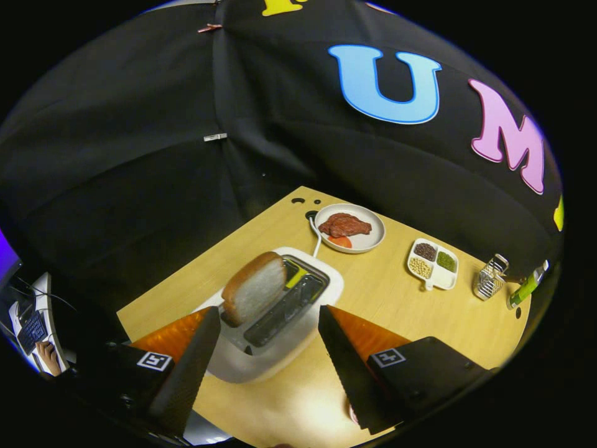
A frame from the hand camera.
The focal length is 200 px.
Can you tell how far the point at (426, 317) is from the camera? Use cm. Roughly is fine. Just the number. 33
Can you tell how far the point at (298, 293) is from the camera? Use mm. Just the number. 224
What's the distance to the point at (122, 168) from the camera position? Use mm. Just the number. 456
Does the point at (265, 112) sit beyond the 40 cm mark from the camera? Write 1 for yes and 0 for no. 1
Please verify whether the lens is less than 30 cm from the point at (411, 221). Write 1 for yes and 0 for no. 0
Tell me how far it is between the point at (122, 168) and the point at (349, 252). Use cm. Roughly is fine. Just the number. 75
